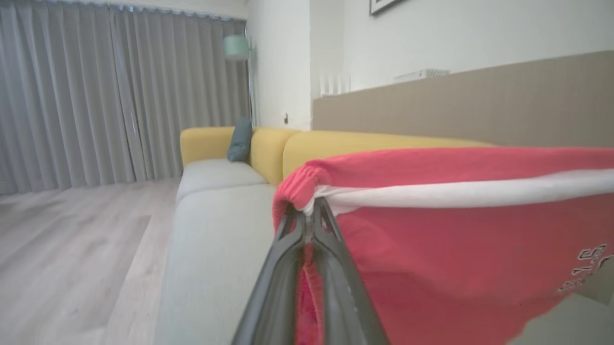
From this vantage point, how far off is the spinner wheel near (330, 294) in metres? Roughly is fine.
This image doesn't seem to have a spinner wheel in it.
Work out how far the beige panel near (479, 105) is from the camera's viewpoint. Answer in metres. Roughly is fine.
0.7 m.
